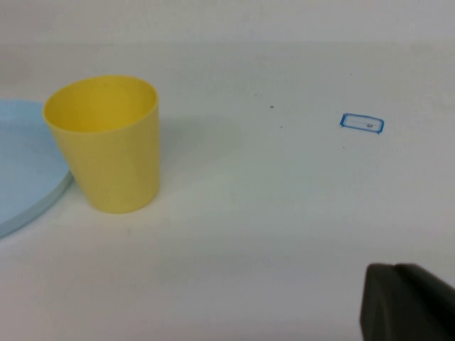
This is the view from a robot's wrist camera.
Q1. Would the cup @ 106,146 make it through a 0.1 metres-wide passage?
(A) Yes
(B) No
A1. (A) Yes

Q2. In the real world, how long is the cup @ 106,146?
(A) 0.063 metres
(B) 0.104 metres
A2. (B) 0.104 metres

